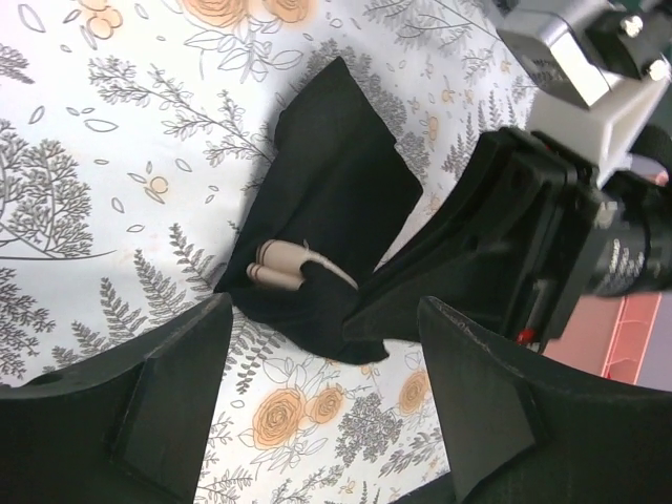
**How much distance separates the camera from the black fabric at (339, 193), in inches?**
9.3

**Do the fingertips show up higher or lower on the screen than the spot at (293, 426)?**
Higher.

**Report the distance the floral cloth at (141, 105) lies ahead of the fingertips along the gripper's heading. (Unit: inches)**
2.9

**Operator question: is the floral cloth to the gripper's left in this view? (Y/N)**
Y.

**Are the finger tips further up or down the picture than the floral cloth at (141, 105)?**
Down.

